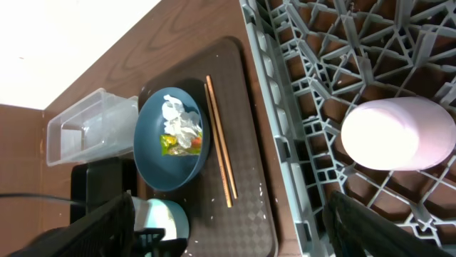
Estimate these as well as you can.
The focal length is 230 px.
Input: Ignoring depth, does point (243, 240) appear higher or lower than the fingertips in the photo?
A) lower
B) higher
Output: A
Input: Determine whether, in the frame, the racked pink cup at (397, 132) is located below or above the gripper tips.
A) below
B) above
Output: B
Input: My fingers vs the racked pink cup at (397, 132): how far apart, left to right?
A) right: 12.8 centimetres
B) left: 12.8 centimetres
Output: A
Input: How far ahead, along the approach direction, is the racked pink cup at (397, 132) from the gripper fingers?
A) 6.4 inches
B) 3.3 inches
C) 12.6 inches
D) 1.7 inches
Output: B
